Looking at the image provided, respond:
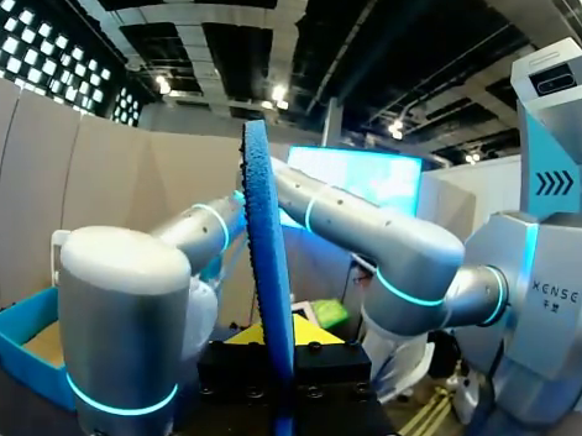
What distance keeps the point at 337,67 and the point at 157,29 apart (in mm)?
5702

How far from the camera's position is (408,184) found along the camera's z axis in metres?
1.68

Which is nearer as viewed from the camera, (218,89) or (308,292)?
(308,292)

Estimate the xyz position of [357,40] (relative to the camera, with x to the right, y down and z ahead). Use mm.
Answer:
(1746, -4584, 5458)

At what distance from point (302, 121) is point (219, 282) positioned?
8.66m

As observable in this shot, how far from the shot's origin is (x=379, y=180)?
1773mm

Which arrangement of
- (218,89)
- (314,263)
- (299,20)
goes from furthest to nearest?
(218,89), (299,20), (314,263)

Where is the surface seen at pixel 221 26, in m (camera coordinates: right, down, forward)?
(-1.908, -5.354, 5.683)

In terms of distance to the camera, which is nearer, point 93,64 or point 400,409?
point 400,409

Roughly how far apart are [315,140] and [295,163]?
7.85 m

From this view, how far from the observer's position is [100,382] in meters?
0.11

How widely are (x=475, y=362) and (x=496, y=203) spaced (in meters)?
2.75

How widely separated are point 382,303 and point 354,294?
6.334ft

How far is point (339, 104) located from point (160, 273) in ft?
30.51

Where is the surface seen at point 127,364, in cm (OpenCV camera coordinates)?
(-9.9, 9.0, 11.8)

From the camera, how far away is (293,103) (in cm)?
920.3

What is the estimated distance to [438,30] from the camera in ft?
13.59

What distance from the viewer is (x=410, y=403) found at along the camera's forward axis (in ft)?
5.01

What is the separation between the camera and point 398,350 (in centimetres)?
89.2

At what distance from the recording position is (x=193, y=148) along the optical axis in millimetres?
2396

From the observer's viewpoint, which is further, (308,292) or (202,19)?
(202,19)

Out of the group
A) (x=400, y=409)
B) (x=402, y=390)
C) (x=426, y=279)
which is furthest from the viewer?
(x=400, y=409)

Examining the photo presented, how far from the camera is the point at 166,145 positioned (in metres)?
2.42
